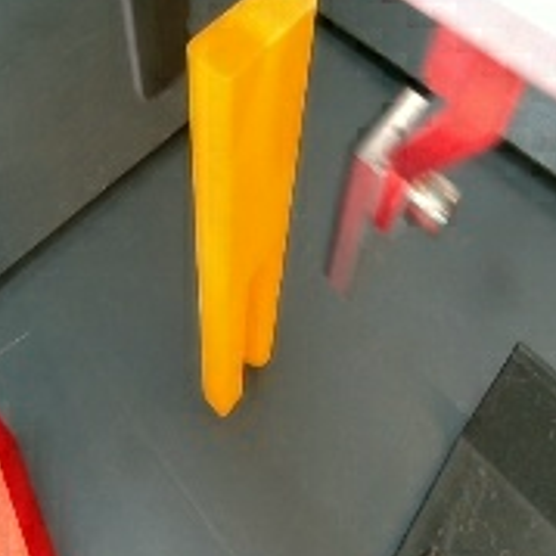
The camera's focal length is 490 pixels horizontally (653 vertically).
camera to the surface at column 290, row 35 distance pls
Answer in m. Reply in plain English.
It's 0.122 meters away.
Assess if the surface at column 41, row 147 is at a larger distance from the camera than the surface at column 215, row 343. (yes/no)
Yes
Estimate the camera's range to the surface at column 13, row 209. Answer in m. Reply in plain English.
The camera is 0.246 meters from the surface at column 13, row 209.
